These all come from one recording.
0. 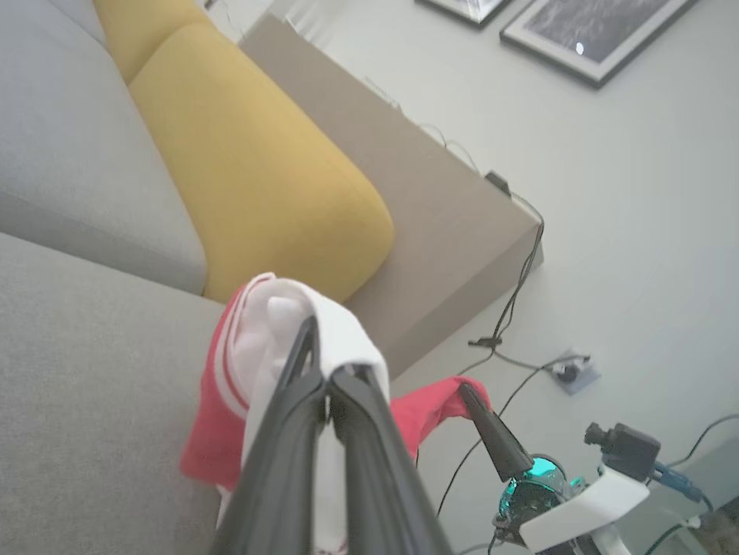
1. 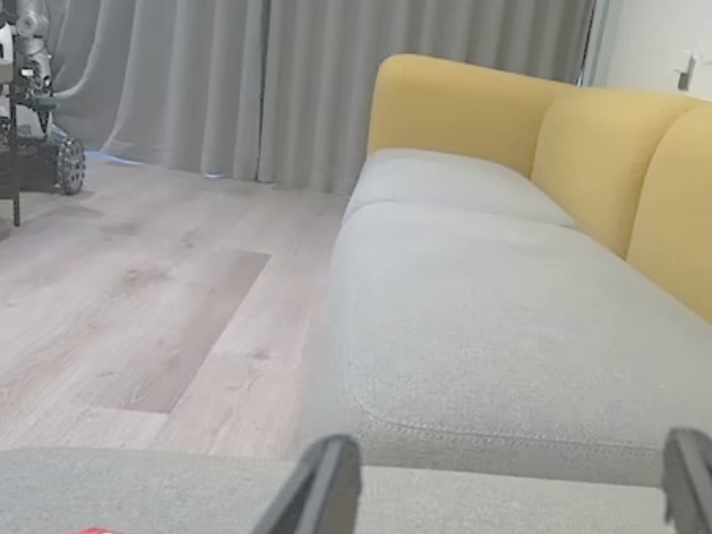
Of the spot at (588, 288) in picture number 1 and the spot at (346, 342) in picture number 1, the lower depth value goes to the spot at (346, 342) in picture number 1.
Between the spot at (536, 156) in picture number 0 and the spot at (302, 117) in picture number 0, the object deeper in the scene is the spot at (536, 156) in picture number 0.
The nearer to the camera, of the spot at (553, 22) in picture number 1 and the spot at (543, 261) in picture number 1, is the spot at (543, 261) in picture number 1.
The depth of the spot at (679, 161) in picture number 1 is 149.7 cm.
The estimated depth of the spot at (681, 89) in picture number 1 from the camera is 237.0 cm.
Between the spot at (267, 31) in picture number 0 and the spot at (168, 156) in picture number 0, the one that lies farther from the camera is the spot at (267, 31) in picture number 0.
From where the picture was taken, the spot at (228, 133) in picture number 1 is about 393.0 cm away.
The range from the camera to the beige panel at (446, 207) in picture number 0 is 97.2 cm.
